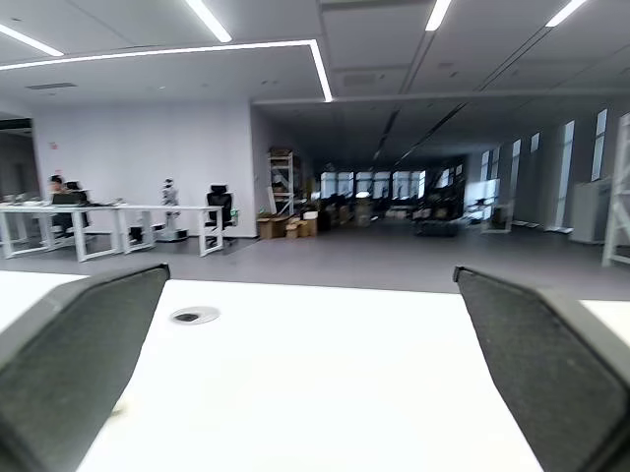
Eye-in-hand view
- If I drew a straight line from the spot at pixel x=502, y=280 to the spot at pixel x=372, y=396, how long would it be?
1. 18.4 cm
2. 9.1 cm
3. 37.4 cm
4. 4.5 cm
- 1
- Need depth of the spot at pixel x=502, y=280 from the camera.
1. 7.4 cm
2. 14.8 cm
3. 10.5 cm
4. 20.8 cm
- 1
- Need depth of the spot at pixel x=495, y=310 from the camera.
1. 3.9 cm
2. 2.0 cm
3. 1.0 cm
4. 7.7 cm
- 4
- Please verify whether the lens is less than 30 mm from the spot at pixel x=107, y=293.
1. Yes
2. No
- 2
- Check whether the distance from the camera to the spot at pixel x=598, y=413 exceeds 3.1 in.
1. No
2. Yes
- 1
